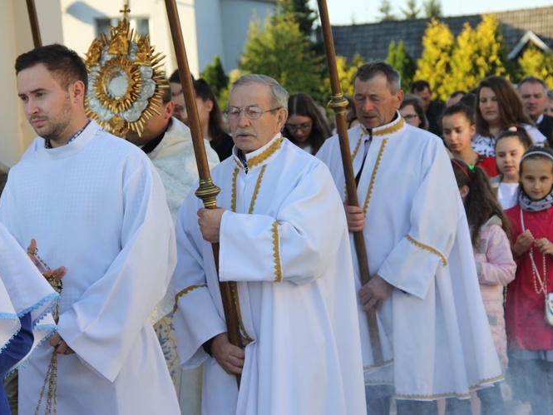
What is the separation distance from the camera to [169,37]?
28.9 m

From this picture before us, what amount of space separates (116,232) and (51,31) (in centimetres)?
448

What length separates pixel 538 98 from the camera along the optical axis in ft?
43.1

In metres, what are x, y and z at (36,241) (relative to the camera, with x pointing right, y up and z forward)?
(-0.95, -0.14, 6.17)

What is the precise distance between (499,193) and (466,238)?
2.03 metres

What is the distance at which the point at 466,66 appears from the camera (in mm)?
34288

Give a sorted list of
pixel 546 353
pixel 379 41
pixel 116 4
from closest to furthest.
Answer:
pixel 546 353 < pixel 116 4 < pixel 379 41

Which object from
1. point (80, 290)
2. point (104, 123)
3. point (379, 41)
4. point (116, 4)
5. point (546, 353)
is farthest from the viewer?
point (379, 41)

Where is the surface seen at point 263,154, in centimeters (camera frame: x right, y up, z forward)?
(-6, 24, 689)

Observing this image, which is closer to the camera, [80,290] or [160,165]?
[80,290]

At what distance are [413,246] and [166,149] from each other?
1.39m

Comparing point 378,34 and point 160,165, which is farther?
point 378,34

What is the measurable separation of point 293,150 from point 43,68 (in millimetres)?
1349

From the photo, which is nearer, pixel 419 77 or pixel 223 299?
pixel 223 299

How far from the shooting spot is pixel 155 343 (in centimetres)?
627

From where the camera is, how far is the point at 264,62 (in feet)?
127

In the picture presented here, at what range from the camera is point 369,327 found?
27.8ft

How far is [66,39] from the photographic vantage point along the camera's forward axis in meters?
30.1

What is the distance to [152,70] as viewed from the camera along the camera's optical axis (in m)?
7.61

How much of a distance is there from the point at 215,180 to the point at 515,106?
4.69 meters

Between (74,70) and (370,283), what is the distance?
103 inches

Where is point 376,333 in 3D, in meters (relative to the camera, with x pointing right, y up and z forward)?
(0.54, -0.69, 8.49)

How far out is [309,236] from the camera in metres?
6.43
